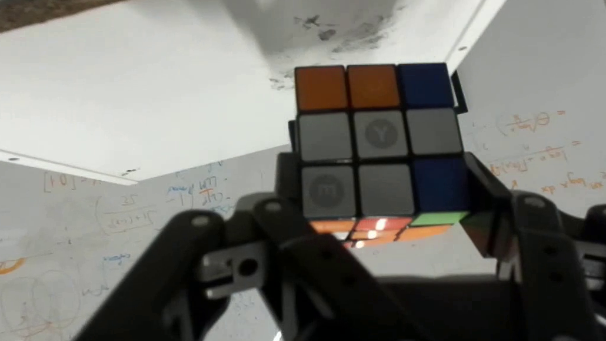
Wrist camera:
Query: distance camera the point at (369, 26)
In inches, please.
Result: 8.5
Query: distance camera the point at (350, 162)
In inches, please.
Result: 5.9
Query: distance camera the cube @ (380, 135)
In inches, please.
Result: 6.0
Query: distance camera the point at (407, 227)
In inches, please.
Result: 6.1
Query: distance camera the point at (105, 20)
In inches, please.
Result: 6.3
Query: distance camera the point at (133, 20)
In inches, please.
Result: 6.5
